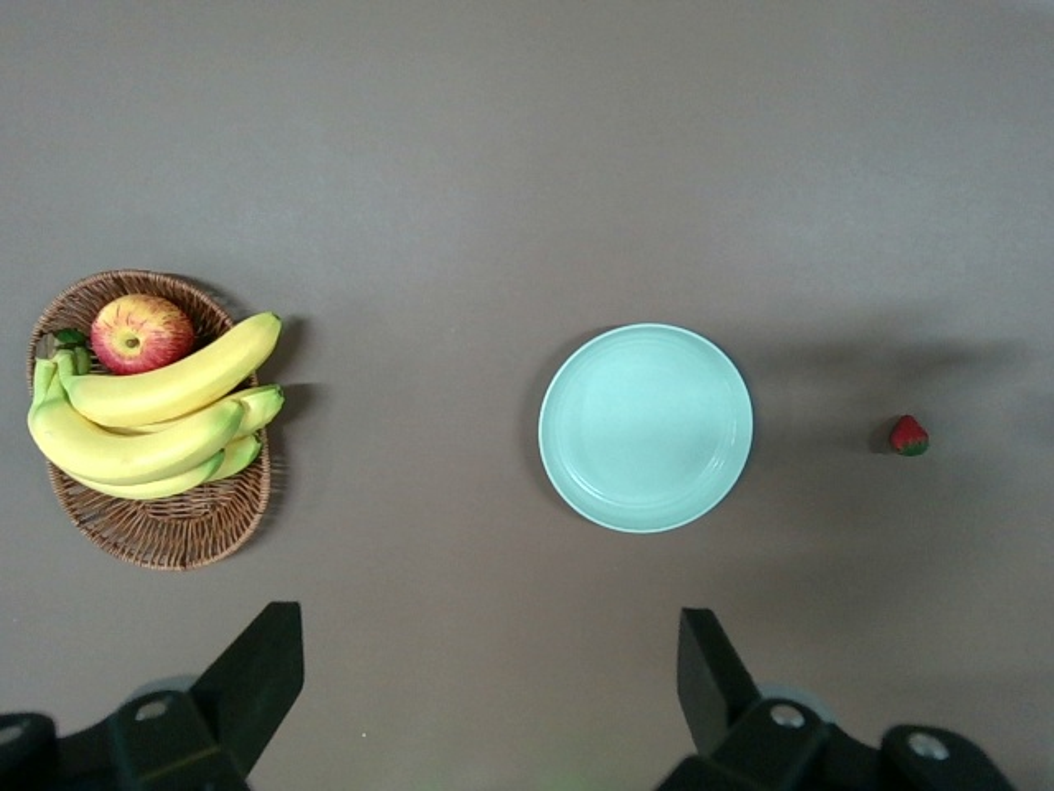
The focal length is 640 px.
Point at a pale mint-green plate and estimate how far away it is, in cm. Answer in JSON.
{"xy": [646, 427], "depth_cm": 60.9}
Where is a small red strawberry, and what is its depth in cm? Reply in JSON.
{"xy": [909, 437], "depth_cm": 59.5}
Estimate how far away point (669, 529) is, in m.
0.633
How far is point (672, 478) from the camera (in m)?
0.616
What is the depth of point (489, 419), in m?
0.610
